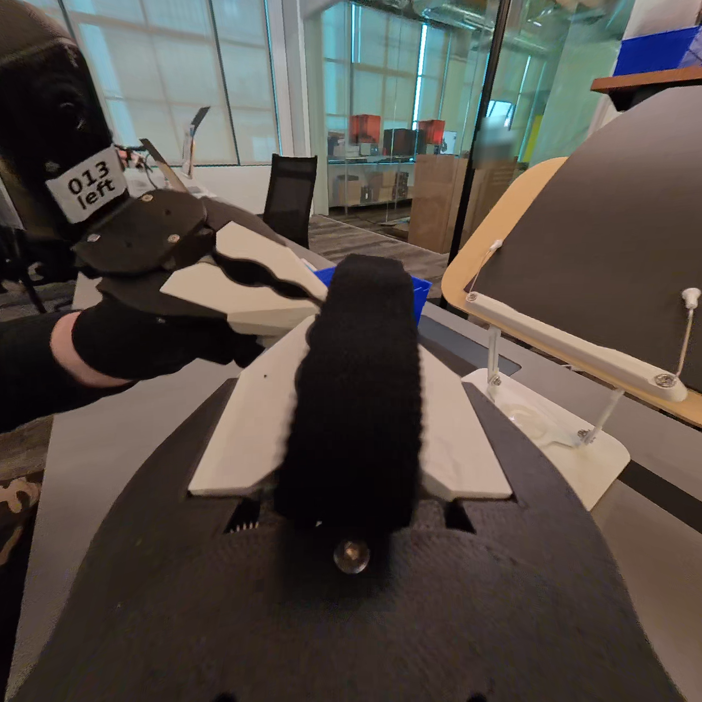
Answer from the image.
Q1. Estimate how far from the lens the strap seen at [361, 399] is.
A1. 2.2 inches

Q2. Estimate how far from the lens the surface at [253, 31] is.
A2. 155.2 inches

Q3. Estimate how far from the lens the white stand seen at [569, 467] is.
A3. 14.5 inches

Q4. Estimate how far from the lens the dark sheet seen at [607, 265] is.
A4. 12.1 inches

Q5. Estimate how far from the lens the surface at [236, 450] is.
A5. 2.8 inches

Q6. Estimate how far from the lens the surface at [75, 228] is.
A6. 6.4 inches

